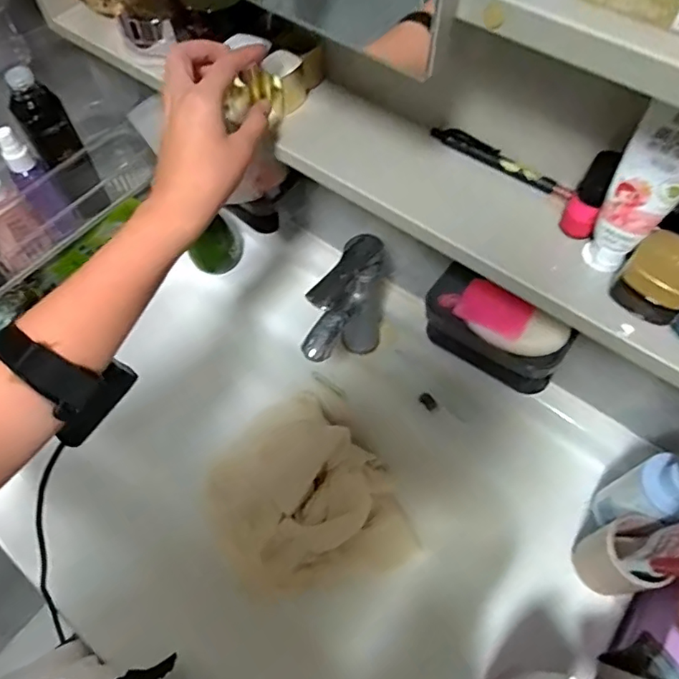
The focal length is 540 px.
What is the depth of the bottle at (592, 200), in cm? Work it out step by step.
Endpoints: (606, 150), (571, 238)
Physical span ≈ 6.2 cm
Span in pixels = sqrt((606 - 571)^2 + (238 - 150)^2) = 95 px
Distance = focal length * physical span / span in pixels = 540 * 6.2 / 95 = 35.2 cm
